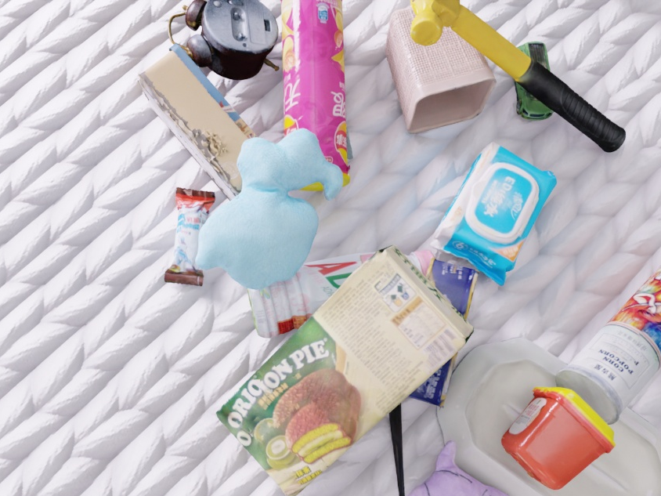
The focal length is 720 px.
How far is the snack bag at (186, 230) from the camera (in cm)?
76.7
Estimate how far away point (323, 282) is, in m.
0.714
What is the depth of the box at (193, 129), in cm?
75.8
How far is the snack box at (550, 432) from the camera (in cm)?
68.6
